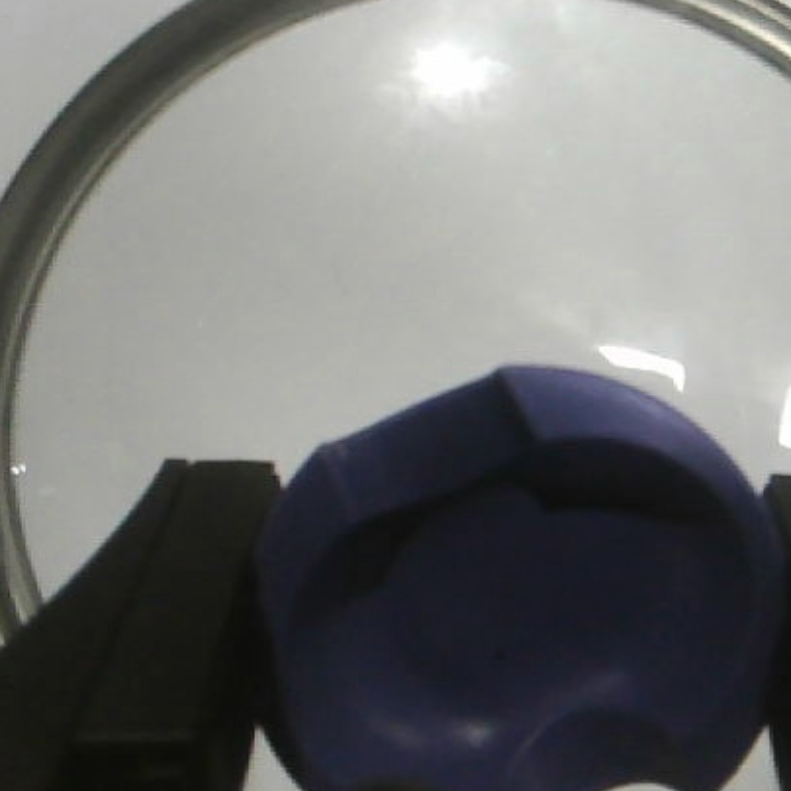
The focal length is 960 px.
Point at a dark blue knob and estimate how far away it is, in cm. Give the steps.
Location: (521, 586)
Edges: (261, 600), (782, 600)
Apparent size = 782 - 261 = 521 px
Real size ≈ 5.0 cm
Distance = focal length * real size / apparent size = 960 * 5.0 / 521 = 9.2 cm
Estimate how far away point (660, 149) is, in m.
0.289
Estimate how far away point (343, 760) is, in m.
0.090
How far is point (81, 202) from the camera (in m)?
0.166
